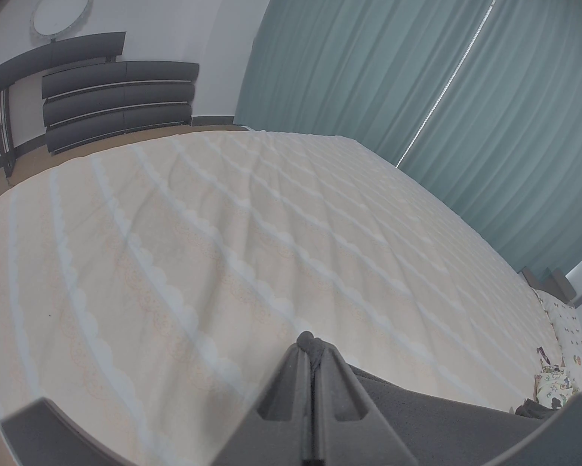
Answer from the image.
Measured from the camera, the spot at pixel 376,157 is 92.3 cm away.
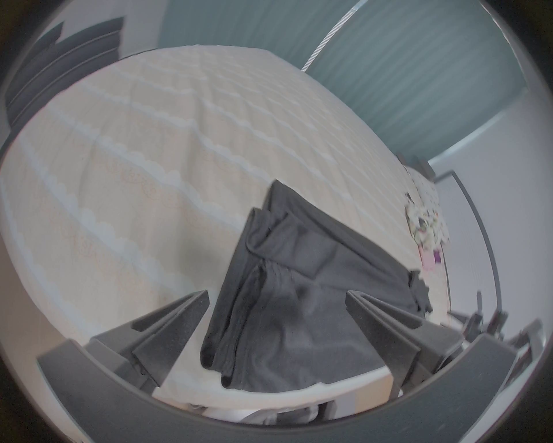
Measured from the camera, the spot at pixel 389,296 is 21.4 cm away.
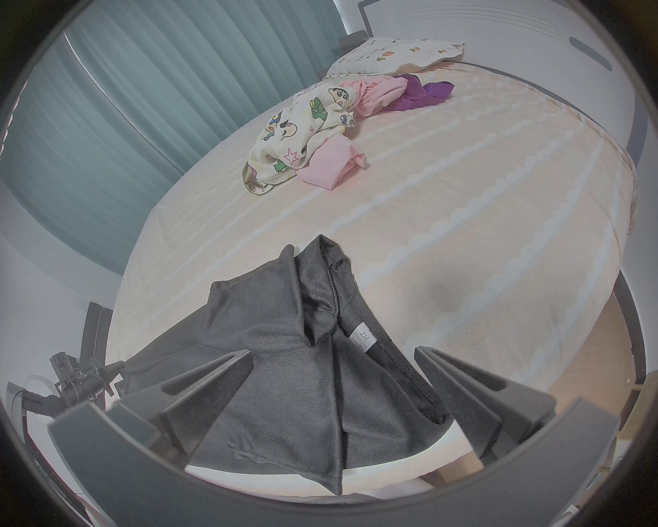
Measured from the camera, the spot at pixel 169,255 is 37.5 cm away.
